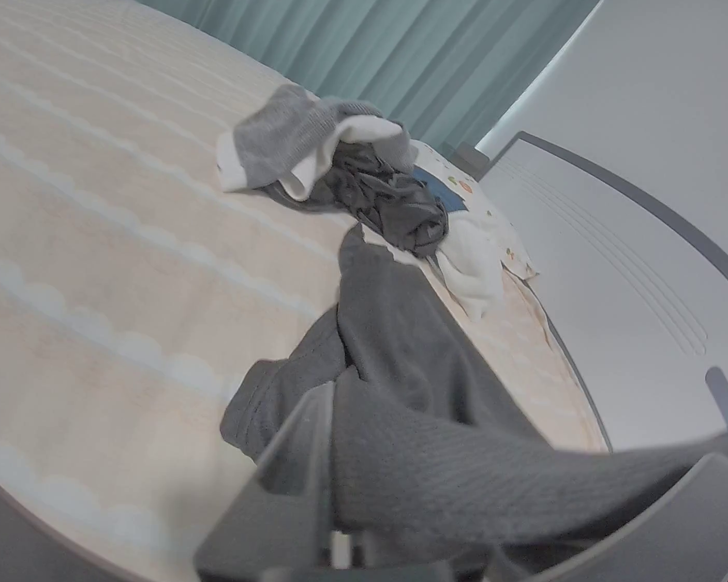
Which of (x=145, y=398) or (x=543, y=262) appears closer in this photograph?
(x=145, y=398)

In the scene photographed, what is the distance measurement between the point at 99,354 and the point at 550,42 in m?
2.018

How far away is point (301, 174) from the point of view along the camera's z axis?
24.7cm

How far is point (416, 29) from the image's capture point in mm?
960

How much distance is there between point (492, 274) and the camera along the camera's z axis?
0.369 m

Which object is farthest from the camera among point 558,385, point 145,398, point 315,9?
point 315,9

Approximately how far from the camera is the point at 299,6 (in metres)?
0.859

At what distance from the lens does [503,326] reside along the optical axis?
46.2 cm

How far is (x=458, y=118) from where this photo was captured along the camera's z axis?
4.302 ft

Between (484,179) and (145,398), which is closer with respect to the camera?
(145,398)

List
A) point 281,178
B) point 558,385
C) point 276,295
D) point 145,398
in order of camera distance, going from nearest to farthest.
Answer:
point 145,398 < point 276,295 < point 281,178 < point 558,385

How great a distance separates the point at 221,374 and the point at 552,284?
82.0cm

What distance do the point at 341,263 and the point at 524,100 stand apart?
1595 mm

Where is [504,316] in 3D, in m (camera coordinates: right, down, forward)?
(0.277, 0.056, 0.505)

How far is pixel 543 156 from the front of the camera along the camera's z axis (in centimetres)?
86.8

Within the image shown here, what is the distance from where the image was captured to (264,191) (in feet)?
0.828

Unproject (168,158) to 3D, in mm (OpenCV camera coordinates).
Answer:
(-179, -118, 188)

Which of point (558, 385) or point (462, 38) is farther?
point (462, 38)

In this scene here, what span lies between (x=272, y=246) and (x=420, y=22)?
5.003ft

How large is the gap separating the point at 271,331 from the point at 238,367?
0.035 meters

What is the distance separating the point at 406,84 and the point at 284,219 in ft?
4.622

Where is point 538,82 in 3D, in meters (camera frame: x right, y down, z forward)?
(0.996, -1.090, 1.058)

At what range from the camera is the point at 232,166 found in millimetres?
223
